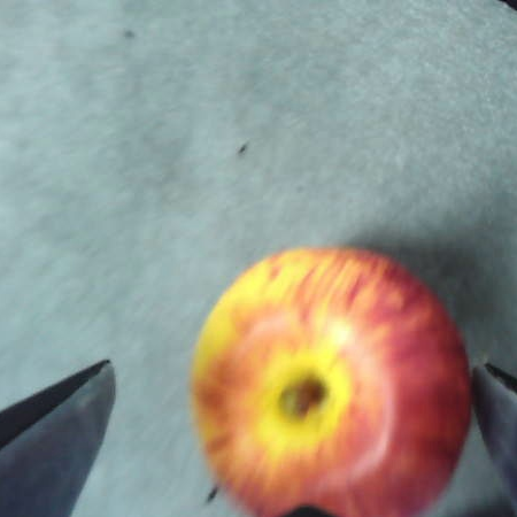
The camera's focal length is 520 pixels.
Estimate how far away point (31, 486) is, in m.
0.094
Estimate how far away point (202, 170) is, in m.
0.195
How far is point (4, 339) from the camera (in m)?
0.200
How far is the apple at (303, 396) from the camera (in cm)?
12.2
